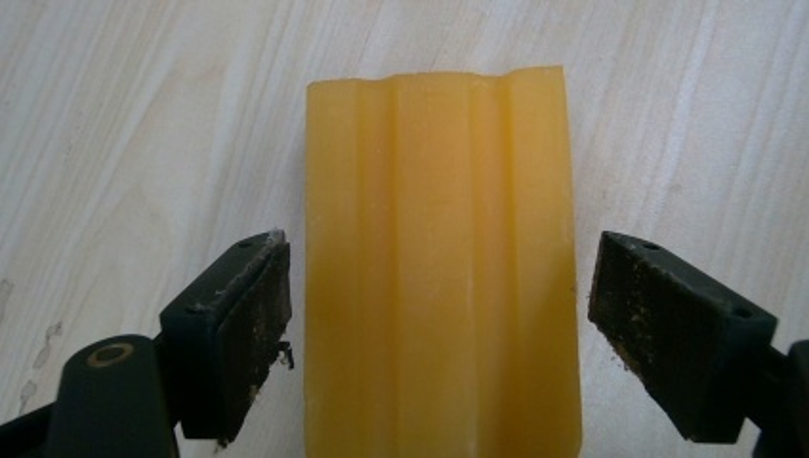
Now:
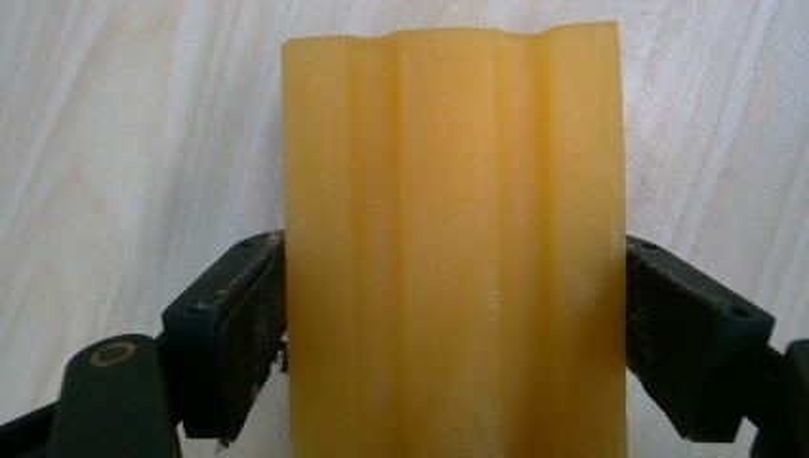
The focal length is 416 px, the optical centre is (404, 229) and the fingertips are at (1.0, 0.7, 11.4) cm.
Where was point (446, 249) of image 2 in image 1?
[432, 241]
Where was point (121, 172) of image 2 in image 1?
[173, 188]
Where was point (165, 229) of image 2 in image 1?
[206, 235]
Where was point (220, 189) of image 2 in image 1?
[253, 202]
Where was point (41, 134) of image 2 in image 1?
[112, 158]
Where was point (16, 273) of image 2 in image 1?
[84, 271]
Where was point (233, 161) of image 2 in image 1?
[264, 179]
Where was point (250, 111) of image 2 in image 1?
[280, 139]
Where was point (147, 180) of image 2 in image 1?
[194, 195]
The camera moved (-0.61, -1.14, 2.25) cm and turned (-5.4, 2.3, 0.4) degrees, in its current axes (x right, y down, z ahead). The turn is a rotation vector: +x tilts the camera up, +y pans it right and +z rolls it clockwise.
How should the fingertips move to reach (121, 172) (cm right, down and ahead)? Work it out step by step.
Match in image 1: (173, 188)
Lens distortion: small
Without the rotation = (173, 188) rotated by (5.4, -2.3, -0.4) degrees = (147, 148)
Disparity in x = 147 - 121 = 26 px
Pixels from centre = 147 - 404 = -257 px
Depth = (focal length * move right - pixels from centre * move ahead) / disparity = (416 * (-0.61) - (-257) * 2.25) / 26 = (-253.76 - (-578.25)) / 26 = 324.49 / 26 = 12.5 cm
Right of the camera = (x - centre x) * depth / focal length = (121 - 404) * 12.5 / 416 = -8.5 cm
Down from the camera = (y - centre y) * depth / focal length = (172 - 229) * 12.5 / 416 = -1.7 cm
From the fingertips = (right, down, depth) - fingertips = (-8.5, -1.7, 12.5) - (1.0, 0.7, 11.4) = (-9.5, -2.4, 1.1) cm
Would closing now pinch that exact spot? no
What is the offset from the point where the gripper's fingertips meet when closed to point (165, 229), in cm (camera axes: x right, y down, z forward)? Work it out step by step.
Match in image 1: (206, 235)
Lens distortion: small
Without the rotation = (206, 235) rotated by (5.4, -2.3, -0.4) degrees = (184, 197)
Disparity in y = 197 - 229 = -32 px
Pixels from centre = 197 - 229 = -32 px
Depth = (focal length * move down - pixels from centre * move ahead) / disparity = (416 * (-1.14) - (-32) * 2.25) / (-32) = (-474.24 - (-72)) / (-32) = -402.24 / (-32) = 12.6 cm
Right of the camera = (x - centre x) * depth / focal length = (165 - 404) * 12.6 / 416 = -7.2 cm
Down from the camera = (y - centre y) * depth / focal length = (229 - 229) * 12.6 / 416 = 0.0 cm
From the fingertips = (right, down, depth) - fingertips = (-7.2, 0.0, 12.6) - (1.0, 0.7, 11.4) = (-8.2, -0.7, 1.2) cm
Would closing now pinch that exact spot? no
